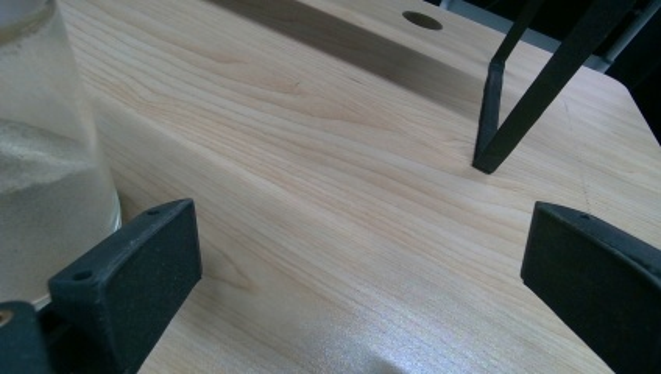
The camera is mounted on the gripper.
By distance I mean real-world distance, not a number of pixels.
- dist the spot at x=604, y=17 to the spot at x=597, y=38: 0.2in
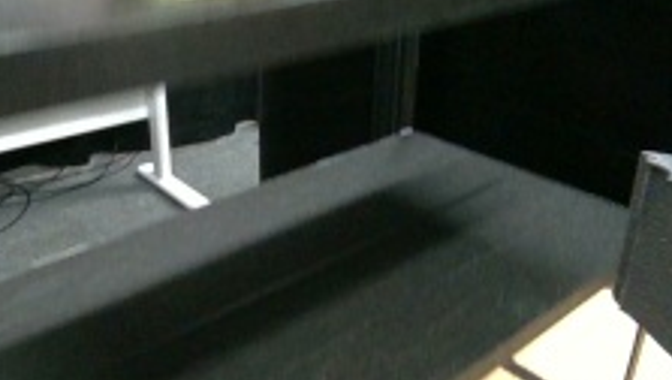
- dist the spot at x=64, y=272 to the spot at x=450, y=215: 8.1in
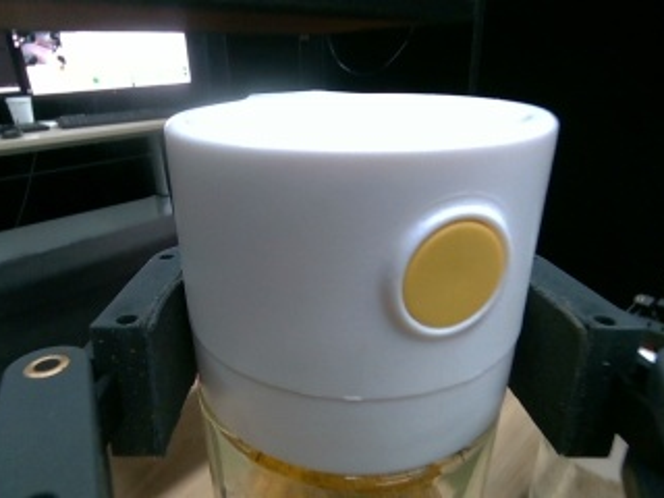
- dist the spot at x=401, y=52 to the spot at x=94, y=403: 53.4in
